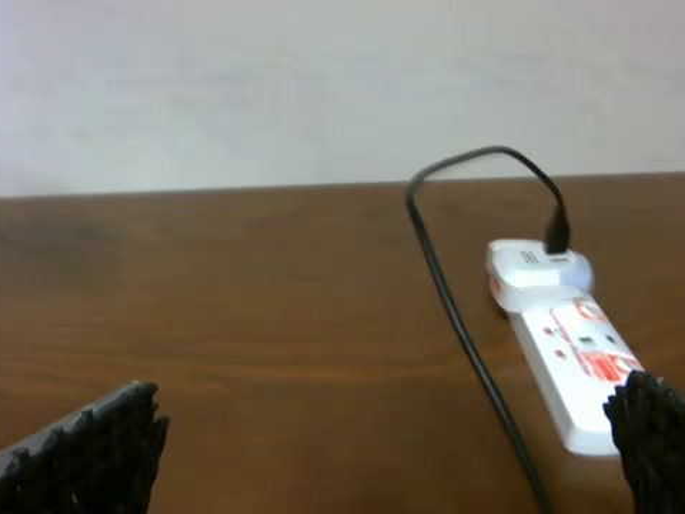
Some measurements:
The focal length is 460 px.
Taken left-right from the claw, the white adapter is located 13.3 cm right.
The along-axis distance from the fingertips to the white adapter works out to 17.0 cm.
